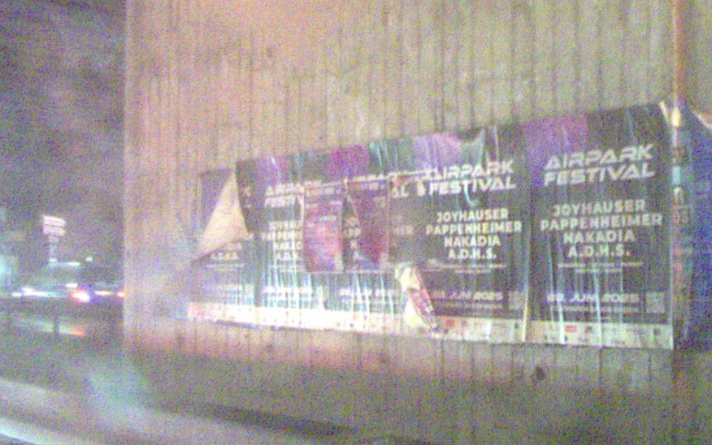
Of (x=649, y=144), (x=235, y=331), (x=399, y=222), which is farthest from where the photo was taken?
(x=235, y=331)

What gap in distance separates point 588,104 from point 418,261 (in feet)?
3.26

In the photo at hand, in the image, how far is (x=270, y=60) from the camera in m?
4.26

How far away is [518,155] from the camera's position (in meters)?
3.09

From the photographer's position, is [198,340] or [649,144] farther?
[198,340]

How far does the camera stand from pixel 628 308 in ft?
9.02

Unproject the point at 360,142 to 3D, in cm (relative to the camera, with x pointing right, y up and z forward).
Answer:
(3, 36, 378)

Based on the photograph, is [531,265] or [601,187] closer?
[601,187]

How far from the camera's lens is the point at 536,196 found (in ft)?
10.0

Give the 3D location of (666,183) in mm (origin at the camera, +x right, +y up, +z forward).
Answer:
(1060, 131, 2662)

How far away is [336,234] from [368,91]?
655 mm

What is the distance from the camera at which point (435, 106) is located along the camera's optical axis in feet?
11.3

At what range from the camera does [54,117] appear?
19670mm

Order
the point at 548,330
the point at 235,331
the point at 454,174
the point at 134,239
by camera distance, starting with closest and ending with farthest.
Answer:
the point at 548,330 < the point at 454,174 < the point at 235,331 < the point at 134,239

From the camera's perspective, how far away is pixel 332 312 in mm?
3825

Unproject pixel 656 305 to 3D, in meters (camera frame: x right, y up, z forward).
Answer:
(1.02, -0.27, 2.65)

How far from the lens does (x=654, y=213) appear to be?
2.72 m

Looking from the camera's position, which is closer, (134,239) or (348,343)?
(348,343)

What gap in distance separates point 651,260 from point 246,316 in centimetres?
229

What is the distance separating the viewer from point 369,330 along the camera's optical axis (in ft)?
12.1

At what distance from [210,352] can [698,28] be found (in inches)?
119

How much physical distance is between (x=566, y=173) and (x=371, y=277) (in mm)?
1065

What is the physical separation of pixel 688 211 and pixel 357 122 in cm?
165
